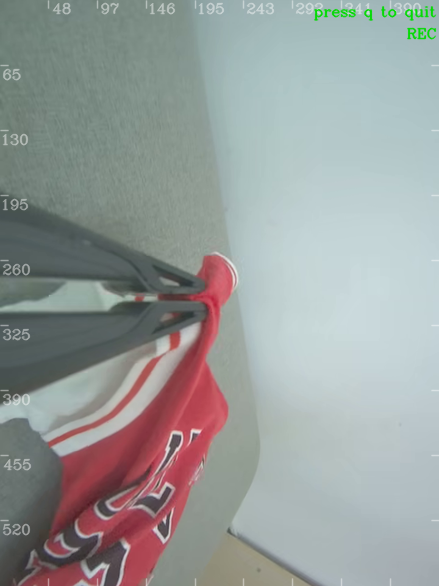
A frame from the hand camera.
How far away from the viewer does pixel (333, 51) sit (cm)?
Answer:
approx. 36.2 cm
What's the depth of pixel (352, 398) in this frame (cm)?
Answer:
approx. 58.1 cm
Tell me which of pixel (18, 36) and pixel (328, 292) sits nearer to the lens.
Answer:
pixel (18, 36)
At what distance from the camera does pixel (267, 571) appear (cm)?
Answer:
approx. 107.6 cm
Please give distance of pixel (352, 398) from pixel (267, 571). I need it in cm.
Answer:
approx. 98.3 cm
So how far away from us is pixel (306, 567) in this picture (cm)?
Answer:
approx. 96.5 cm
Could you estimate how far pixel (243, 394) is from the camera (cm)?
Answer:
approx. 50.8 cm
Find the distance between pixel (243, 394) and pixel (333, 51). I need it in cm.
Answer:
approx. 50.4 cm
